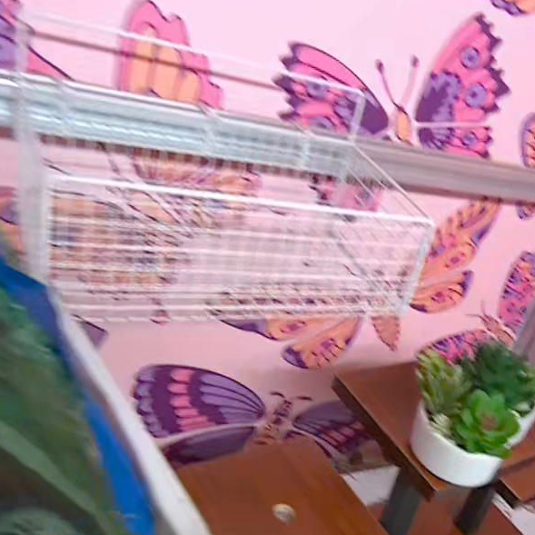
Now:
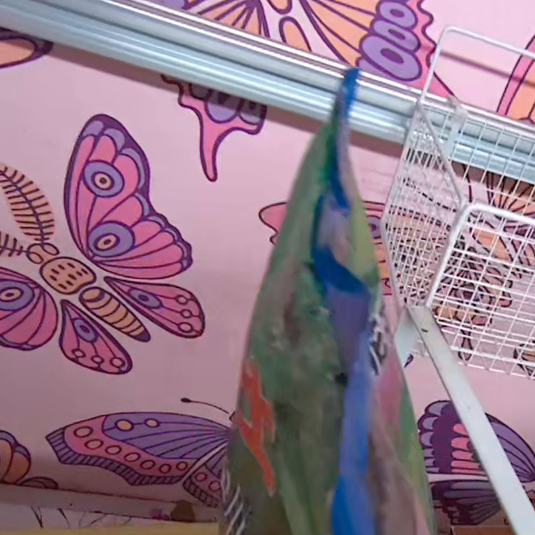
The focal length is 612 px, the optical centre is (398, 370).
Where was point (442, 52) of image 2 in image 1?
[40, 34]
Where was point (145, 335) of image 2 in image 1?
out of view
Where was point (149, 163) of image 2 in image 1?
out of view
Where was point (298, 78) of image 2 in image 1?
out of view
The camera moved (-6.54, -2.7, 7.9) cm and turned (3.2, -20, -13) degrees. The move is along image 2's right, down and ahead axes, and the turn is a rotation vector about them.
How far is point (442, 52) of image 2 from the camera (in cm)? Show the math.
In image 1: (40, 34)
Lens distortion: small, but non-square pixels can throw off triangulation
Depth ≈ 39.7 cm
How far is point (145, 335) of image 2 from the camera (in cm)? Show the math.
In image 1: out of view, so can't triangulate
Depth ≈ 49.2 cm
